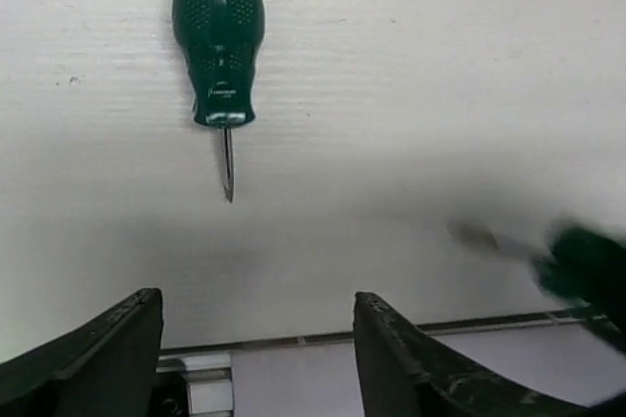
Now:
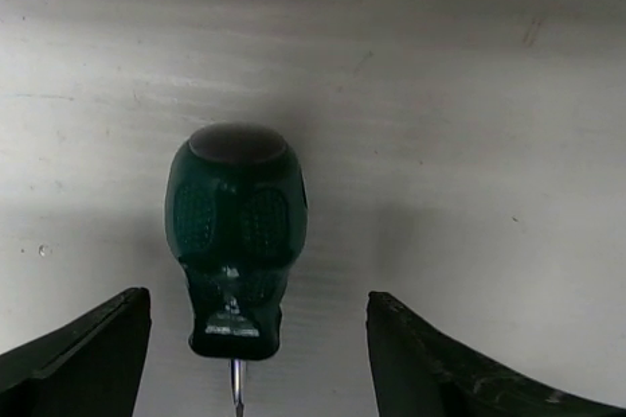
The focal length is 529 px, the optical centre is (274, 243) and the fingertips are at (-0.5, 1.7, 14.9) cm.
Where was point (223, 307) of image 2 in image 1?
[216, 79]
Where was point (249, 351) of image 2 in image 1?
[235, 116]
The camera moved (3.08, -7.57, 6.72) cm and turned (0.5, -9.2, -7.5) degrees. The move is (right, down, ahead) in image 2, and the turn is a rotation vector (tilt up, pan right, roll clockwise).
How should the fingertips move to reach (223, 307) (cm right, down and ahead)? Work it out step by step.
Match in image 1: (216, 79)
Lens distortion: small
Corrected for the turn = (216, 79) rotated by (-0.5, 9.2, 7.5) degrees = (323, 84)
Disparity in y = 84 − 307 = -223 px
Pixels from centre = 84 − 243 = -159 px
Depth = (focal length × move down − pixels from centre × move ahead) / disparity = (529 × (-7.57) − (-159) × 6.72) / (-223) = (-4004.53 − (-1068.48)) / (-223) = -2936.05 / (-223) = 13.2 cm
Right of the camera = (x − centre x) × depth / focal length = (223 − 274) × 13.2 / 529 = -1.3 cm
Down from the camera = (y − centre y) × depth / focal length = (307 − 243) × 13.2 / 529 = 1.6 cm
Offset = (right, down, depth) − fingertips = (-1.3, 1.6, 13.2) − (-0.5, 1.7, 14.9) = (-0.8, -0.1, -1.7) cm
Between the fingers? maybe
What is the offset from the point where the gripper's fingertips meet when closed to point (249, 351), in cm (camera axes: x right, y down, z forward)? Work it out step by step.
Match in image 1: (235, 116)
Lens distortion: small
Corrected for the turn = (235, 116) rotated by (-0.5, 9.2, 7.5) degrees = (337, 122)
Disparity in y = 122 − 351 = -229 px
Pixels from centre = 122 − 243 = -121 px
Depth = (focal length × move down − pixels from centre × move ahead) / disparity = (529 × (-7.57) − (-121) × 6.72) / (-229) = (-4004.53 − (-813.12)) / (-229) = -3191.41 / (-229) = 13.9 cm
Right of the camera = (x − centre x) × depth / focal length = (249 − 274) × 13.9 / 529 = -0.7 cm
Down from the camera = (y − centre y) × depth / focal length = (351 − 243) × 13.9 / 529 = 2.8 cm
Offset = (right, down, depth) − fingertips = (-0.7, 2.8, 13.9) − (-0.5, 1.7, 14.9) = (-0.2, 1.1, -1.0) cm
Between the fingers? yes
